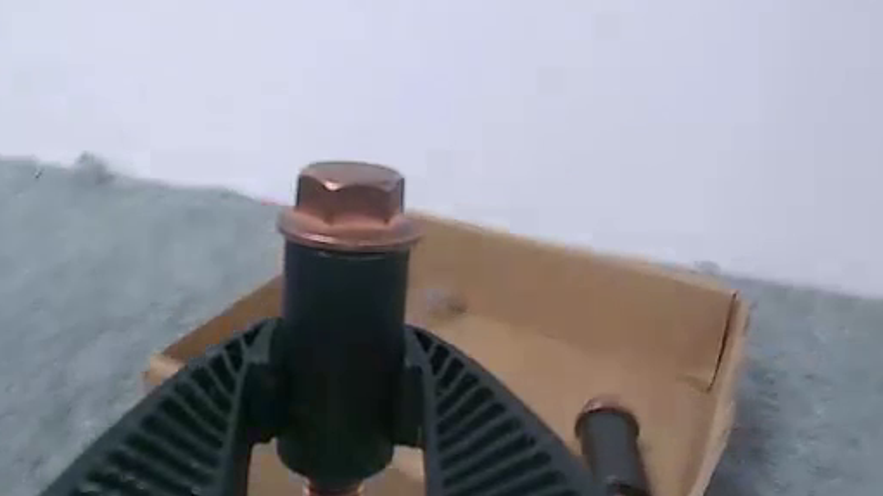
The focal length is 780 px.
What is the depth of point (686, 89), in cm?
39.9
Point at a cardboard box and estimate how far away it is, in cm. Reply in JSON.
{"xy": [572, 325], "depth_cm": 32.8}
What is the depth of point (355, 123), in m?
0.48
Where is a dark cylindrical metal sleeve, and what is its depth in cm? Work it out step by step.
Position in the image: (343, 298)
Endpoints: (282, 361), (397, 368)
Span in pixels = √((397 − 282)² + (368 − 361)²) = 115 px
True span ≈ 1.7 cm
Depth = focal length × true span / span in pixels = 780 × 1.7 / 115 = 11.5 cm
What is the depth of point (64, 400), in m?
0.30
